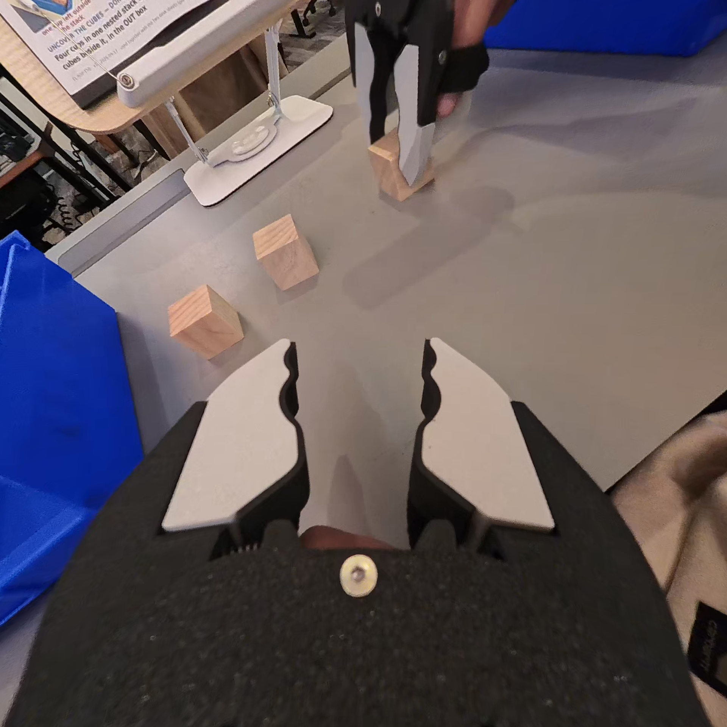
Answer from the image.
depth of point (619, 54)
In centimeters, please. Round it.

28 centimeters

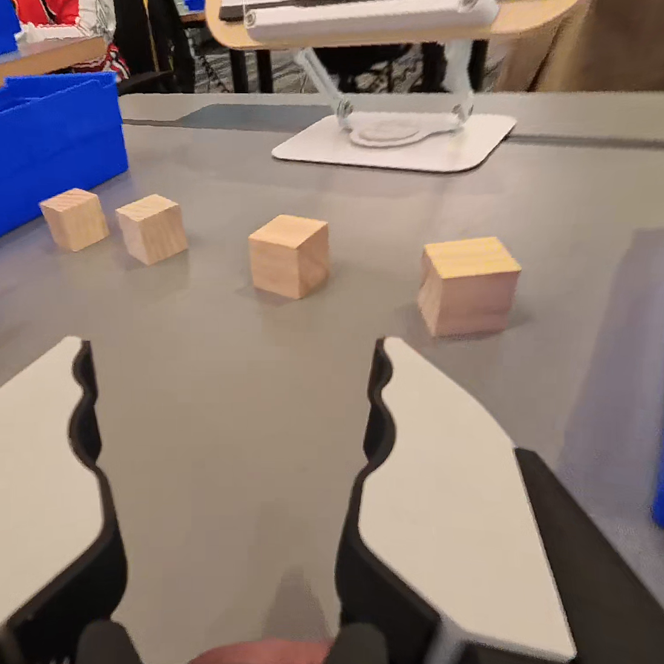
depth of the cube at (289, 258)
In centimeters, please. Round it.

32 centimeters

